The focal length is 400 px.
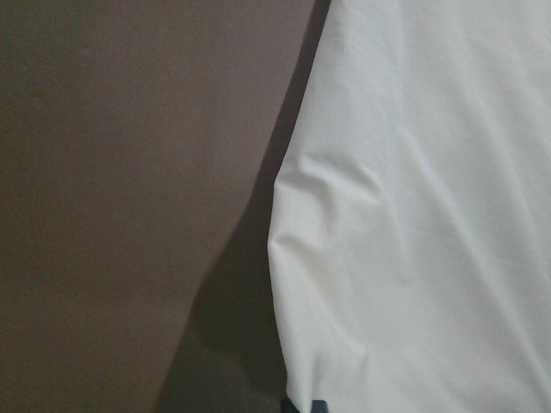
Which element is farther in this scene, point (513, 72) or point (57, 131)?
point (513, 72)

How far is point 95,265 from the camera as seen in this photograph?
0.20m

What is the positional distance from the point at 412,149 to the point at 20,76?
21.7 cm

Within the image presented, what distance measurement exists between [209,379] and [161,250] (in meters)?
0.07

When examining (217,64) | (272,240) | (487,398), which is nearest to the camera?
(272,240)

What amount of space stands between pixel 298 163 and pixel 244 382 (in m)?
0.12

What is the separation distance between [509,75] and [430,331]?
172 millimetres

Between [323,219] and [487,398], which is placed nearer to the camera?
[323,219]

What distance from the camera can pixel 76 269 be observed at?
0.20m

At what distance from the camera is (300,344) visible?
164 mm

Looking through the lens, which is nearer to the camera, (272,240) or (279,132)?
(272,240)

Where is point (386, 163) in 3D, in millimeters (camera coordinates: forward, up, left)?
(237, 27, -66)

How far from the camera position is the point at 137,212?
20.8 cm

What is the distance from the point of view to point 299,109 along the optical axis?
230mm

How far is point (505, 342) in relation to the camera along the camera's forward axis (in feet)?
0.81

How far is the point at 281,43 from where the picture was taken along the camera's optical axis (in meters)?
0.23

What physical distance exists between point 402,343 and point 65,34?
0.25 meters

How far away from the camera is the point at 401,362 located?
230mm

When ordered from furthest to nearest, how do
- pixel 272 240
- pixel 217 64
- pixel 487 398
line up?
pixel 487 398, pixel 217 64, pixel 272 240

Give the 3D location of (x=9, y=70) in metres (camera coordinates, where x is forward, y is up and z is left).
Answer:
(0.199, 0.069, 0.133)

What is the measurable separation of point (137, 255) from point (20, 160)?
0.07 meters

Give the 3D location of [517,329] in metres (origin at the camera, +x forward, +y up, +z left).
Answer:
(0.249, -0.076, -0.151)

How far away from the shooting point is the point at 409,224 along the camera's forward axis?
238 millimetres
